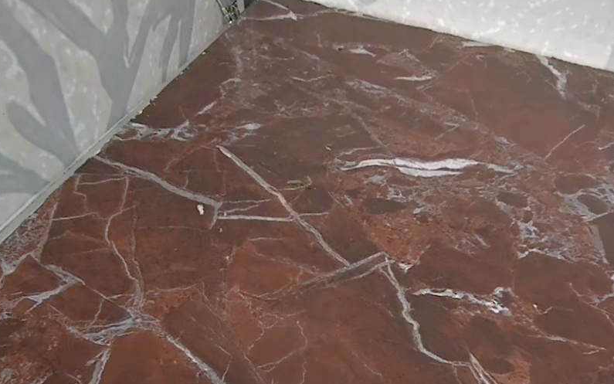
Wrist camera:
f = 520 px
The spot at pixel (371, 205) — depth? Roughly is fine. 14 inches.
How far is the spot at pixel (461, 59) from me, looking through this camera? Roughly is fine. 19 inches.
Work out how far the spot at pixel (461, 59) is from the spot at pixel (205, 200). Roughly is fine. 11 inches.
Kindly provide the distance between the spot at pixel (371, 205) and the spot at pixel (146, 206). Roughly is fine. 6 inches.
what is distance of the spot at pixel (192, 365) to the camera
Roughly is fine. 10 inches.
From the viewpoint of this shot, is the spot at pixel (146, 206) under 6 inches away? No.
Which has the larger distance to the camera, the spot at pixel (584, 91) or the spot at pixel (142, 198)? The spot at pixel (584, 91).
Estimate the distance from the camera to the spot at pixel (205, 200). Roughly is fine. 14 inches.
